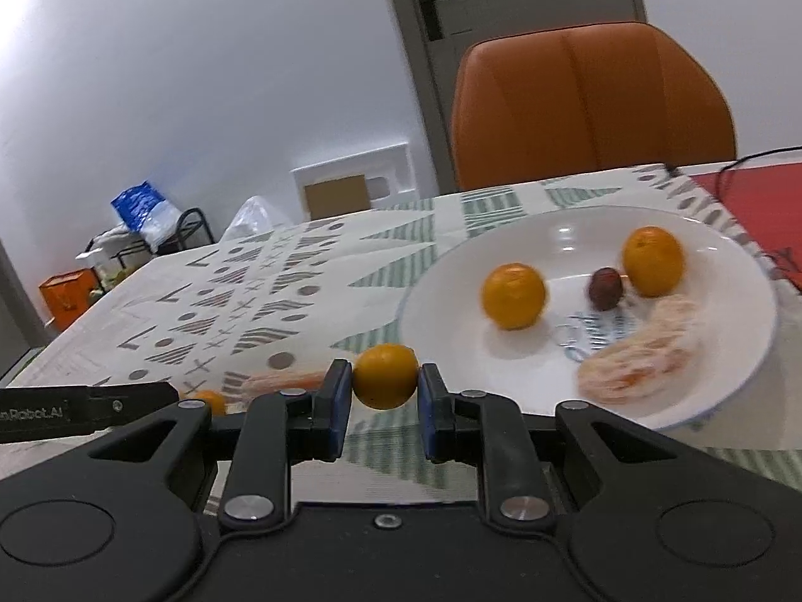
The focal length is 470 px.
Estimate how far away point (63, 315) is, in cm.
216.8
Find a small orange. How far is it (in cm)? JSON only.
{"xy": [512, 294], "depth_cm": 25.8}
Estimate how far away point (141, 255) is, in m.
1.937
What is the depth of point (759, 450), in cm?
14.5
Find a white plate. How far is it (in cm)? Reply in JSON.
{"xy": [523, 365], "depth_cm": 24.2}
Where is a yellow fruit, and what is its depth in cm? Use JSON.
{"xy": [386, 368], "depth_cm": 12.9}
